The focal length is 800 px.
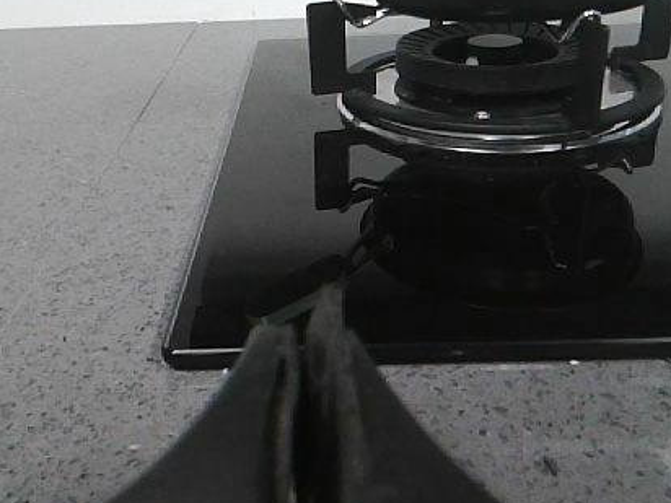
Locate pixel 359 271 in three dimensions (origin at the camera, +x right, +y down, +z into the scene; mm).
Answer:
(9, 7, 297)

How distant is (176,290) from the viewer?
0.294m

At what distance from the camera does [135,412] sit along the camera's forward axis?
23.4cm

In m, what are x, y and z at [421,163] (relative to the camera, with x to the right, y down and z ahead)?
(0.041, -0.042, 0.382)

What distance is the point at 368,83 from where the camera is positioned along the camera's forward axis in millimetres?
441

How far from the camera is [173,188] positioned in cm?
37.9

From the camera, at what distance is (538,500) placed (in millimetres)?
201

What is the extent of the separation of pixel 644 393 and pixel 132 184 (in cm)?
25.0

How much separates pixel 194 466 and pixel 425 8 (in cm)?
32.7

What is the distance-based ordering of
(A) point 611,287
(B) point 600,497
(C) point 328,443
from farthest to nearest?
1. (A) point 611,287
2. (B) point 600,497
3. (C) point 328,443

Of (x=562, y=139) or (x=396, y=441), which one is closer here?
(x=396, y=441)

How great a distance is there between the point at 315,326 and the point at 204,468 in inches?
1.58

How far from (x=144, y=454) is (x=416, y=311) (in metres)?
0.101

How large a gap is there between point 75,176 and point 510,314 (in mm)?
235

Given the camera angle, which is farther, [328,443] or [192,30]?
[192,30]

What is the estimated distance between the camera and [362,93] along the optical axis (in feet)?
1.426

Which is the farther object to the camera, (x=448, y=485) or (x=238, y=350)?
(x=238, y=350)

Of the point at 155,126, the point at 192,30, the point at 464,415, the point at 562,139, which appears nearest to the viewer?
the point at 464,415

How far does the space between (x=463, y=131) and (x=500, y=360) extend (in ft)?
0.533

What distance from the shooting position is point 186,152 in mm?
420

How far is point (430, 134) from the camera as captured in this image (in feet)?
1.283

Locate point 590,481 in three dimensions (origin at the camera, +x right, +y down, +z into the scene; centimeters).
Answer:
(6.3, 5.7, 20.6)

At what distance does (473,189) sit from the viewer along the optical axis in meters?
0.354
